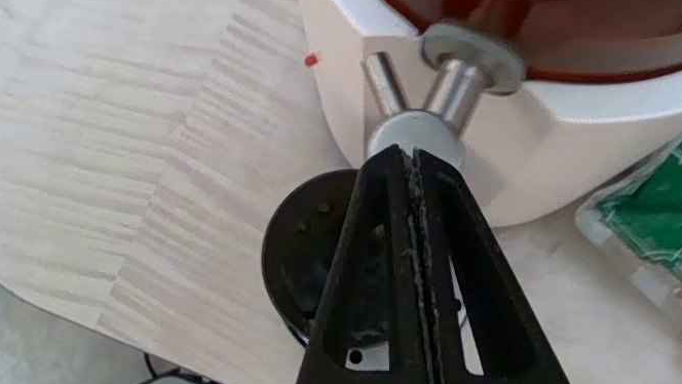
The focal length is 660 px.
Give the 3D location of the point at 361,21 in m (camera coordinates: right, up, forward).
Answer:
(0.006, 0.055, 0.213)

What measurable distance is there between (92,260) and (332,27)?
281 mm

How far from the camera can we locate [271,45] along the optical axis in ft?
1.518

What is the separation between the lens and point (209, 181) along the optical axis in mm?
447

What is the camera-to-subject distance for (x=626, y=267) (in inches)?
15.35

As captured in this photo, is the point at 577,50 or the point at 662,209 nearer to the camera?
the point at 577,50

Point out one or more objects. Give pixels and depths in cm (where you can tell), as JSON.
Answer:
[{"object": "cup", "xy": [301, 261]}, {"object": "tap", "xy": [452, 90], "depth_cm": 19.6}]

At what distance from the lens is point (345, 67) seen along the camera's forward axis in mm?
259

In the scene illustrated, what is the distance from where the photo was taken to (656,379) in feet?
1.357

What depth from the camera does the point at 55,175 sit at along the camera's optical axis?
45.3 centimetres

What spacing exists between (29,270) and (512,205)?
1.052 feet

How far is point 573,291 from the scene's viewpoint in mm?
426

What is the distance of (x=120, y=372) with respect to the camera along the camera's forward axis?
1.224 metres

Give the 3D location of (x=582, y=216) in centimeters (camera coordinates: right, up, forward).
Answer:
(14.1, -1.4, 38.4)

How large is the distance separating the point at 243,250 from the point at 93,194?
11.0 centimetres

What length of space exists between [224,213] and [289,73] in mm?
106

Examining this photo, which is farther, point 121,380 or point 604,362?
point 121,380

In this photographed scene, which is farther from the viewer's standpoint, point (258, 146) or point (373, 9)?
point (258, 146)
